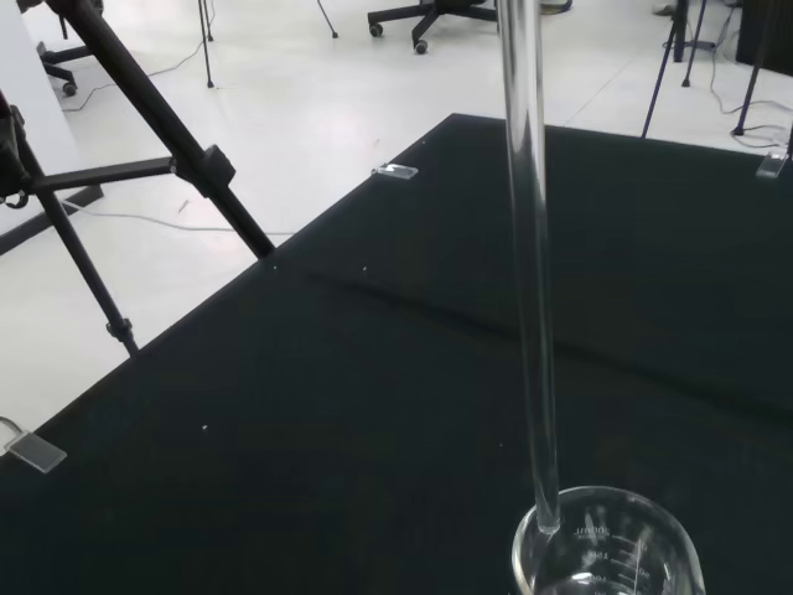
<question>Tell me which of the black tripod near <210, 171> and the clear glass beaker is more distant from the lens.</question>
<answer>the black tripod</answer>
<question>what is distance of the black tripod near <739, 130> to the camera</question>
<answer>88.4 inches</answer>
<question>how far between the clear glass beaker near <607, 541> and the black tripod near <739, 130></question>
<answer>87.1 inches</answer>
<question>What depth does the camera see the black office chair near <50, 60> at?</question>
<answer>123.0 inches</answer>
